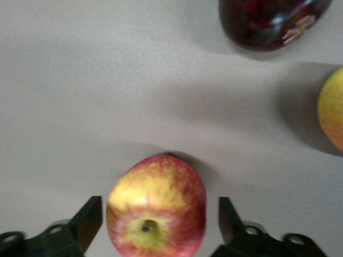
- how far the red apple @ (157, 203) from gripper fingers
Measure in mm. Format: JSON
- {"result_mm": 44}
